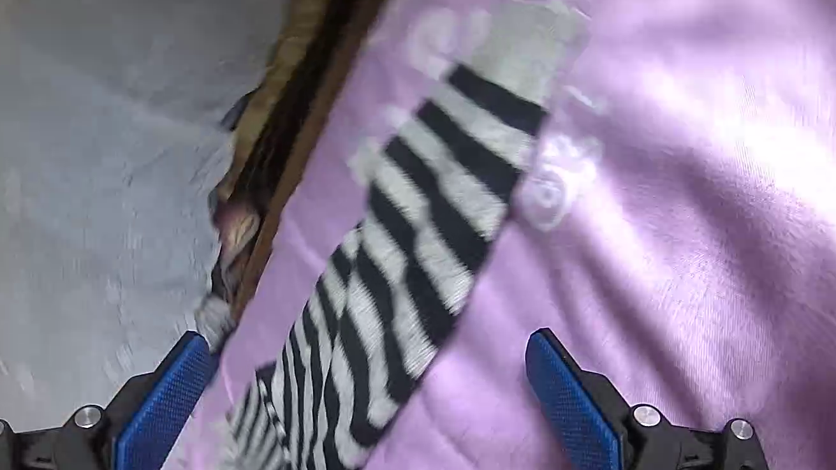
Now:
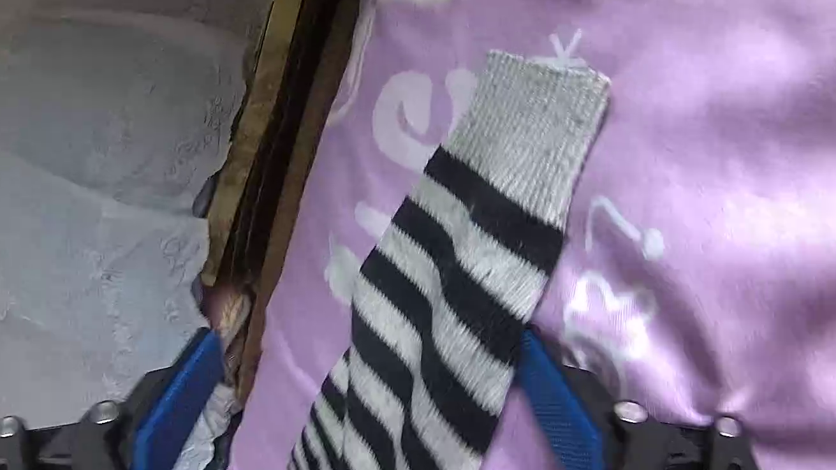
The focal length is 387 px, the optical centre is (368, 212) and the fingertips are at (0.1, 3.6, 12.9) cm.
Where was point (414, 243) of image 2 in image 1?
[428, 130]
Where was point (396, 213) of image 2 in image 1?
[417, 109]
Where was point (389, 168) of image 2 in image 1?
[415, 77]
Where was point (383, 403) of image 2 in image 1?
[387, 256]
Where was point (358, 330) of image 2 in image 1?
[373, 199]
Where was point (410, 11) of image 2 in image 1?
out of view
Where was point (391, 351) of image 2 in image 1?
[399, 212]
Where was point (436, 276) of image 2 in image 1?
[444, 147]
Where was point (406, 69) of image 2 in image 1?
[437, 6]
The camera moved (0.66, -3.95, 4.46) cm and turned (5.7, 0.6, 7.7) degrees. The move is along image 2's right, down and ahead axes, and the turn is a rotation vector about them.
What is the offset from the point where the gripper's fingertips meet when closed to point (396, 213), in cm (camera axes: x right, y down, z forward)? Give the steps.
In image 1: (417, 109)
Lens distortion: small
Without the rotation = (417, 109) rotated by (-5.7, -0.6, -7.7) degrees = (401, 144)
Disparity in y = 144 − 213 = -69 px
Pixels from centre = 144 − 212 = -68 px
Depth = (focal length × move down − pixels from centre × move ahead) ÷ disparity = (387 × (-3.95) − (-68) × 4.46) ÷ (-69) = (-1528.65 − (-303.28)) ÷ (-69) = -1225.37 ÷ (-69) = 17.8 cm
Right of the camera = (x − centre x) × depth ÷ focal length = (396 − 368) × 17.8 ÷ 387 = 1.3 cm
Down from the camera = (y − centre y) × depth ÷ focal length = (213 − 212) × 17.8 ÷ 387 = 0.0 cm
Offset = (right, down, depth) − fingertips = (1.3, 0.0, 17.8) − (0.1, 3.6, 12.9) = (1.2, -3.6, 4.9) cm
Between the fingers? no
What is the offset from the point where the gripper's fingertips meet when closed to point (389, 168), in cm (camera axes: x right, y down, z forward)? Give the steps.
In image 1: (415, 77)
Lens distortion: too large to triangulate
Depth by eye ≈ 18.0 cm
Right of the camera = (x − centre x) × depth ÷ focal length = (389 − 368) × 18.0 ÷ 387 = 1.0 cm
Down from the camera = (y − centre y) × depth ÷ focal length = (168 − 212) × 18.0 ÷ 387 = -2.0 cm
Offset = (right, down, depth) − fingertips = (1.0, -2.0, 18.0) − (0.1, 3.6, 12.9) = (0.9, -5.6, 5.1) cm
Between the fingers? no
